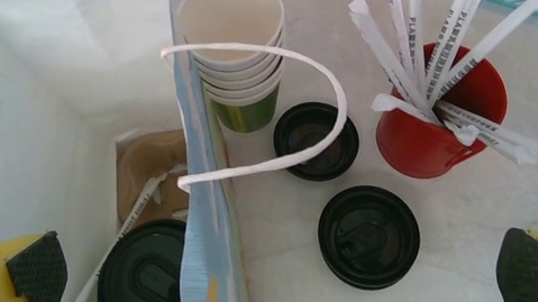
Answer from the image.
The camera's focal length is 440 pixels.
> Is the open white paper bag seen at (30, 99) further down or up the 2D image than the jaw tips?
up
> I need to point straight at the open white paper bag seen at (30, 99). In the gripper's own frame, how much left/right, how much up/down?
left by 6.8in, down by 2.7in
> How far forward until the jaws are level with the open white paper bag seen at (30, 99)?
8.0in
